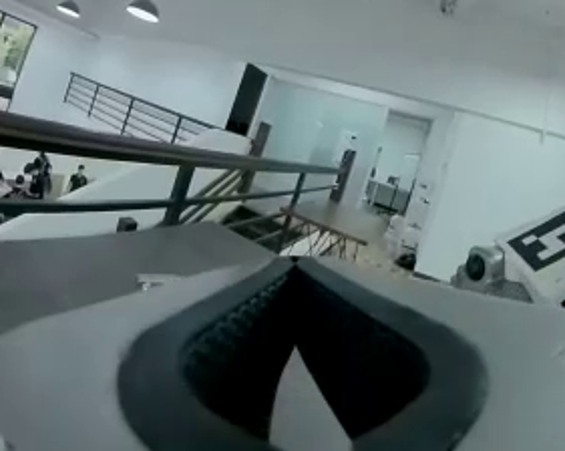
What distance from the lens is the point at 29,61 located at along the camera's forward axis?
4473 millimetres

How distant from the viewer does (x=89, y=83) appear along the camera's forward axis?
16.863 feet

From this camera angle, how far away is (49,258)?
2.067 feet

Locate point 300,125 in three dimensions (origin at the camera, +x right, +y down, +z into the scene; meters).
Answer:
(0.312, -1.695, 5.042)

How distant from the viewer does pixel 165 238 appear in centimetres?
98.9

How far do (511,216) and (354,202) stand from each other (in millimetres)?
2395

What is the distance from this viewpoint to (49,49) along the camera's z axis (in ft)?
15.25

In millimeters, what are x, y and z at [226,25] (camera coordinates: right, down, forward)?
(-951, -3099, 4034)

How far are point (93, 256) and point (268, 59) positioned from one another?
13.240 feet

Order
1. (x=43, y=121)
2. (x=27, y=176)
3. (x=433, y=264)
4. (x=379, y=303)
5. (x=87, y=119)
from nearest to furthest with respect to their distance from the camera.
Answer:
(x=379, y=303), (x=43, y=121), (x=433, y=264), (x=27, y=176), (x=87, y=119)

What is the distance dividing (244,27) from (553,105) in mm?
4485

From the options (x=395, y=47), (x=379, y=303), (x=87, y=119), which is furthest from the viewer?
(x=87, y=119)

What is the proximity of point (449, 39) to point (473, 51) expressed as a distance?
34.6cm

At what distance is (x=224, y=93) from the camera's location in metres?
4.43

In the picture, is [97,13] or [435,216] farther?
[97,13]

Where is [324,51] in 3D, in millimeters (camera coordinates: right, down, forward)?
(581, -2320, 3601)

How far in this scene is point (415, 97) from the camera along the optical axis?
3327 millimetres

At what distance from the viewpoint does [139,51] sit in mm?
4758

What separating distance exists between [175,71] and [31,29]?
3461 mm

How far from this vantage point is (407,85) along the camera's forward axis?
10.924 feet

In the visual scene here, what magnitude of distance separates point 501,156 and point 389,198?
7.550 ft

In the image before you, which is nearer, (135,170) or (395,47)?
(135,170)
